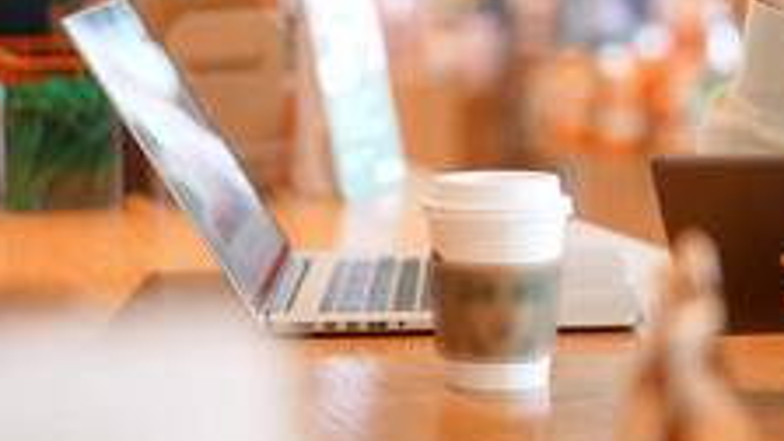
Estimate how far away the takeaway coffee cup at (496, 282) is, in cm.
184.7
